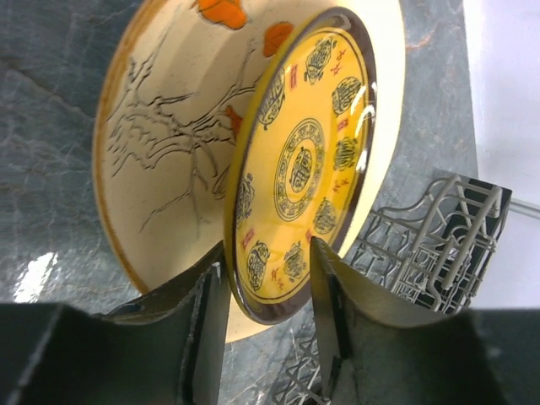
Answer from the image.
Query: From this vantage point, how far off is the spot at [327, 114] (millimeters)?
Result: About 174 mm.
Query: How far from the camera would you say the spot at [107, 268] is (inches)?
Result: About 5.8 in.
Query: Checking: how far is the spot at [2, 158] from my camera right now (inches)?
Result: About 4.2 in.
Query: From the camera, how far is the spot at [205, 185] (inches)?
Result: About 5.6 in.
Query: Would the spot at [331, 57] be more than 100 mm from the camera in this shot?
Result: Yes.
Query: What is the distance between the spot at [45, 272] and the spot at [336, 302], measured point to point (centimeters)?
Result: About 11.5 cm.
